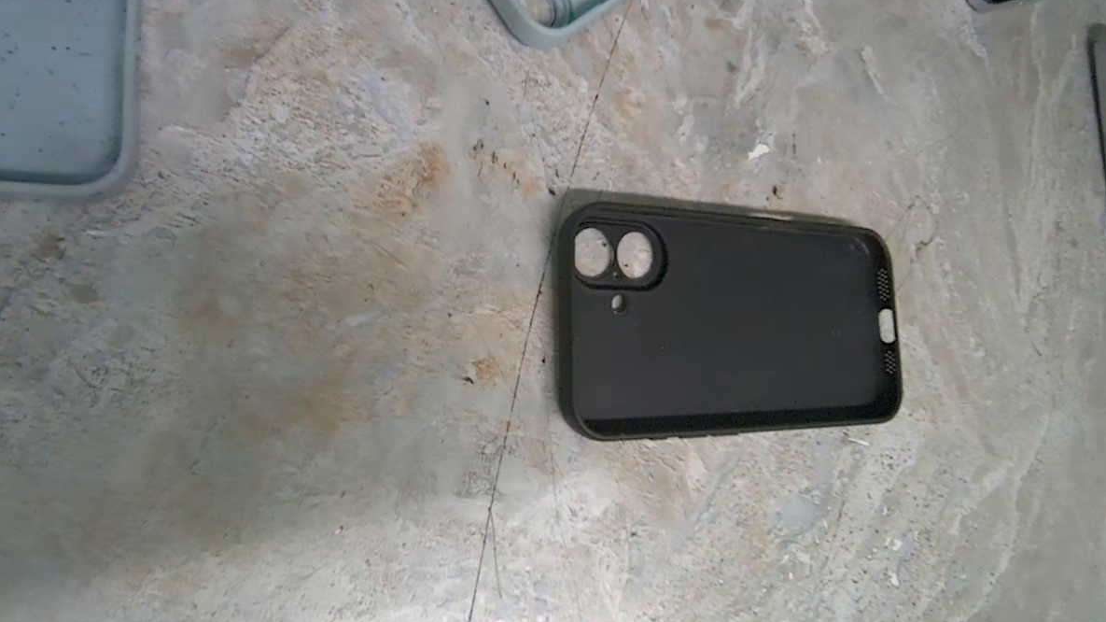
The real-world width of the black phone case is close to 8 cm.
